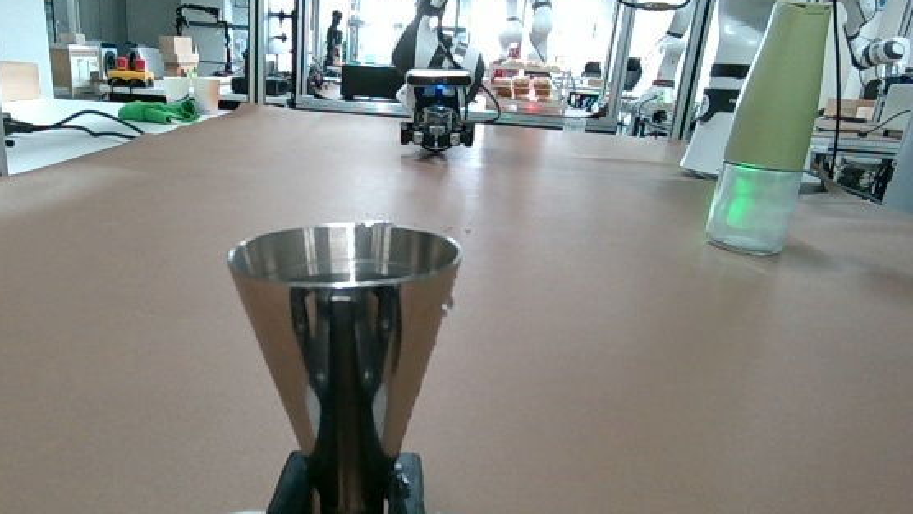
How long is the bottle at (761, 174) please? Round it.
23 cm.
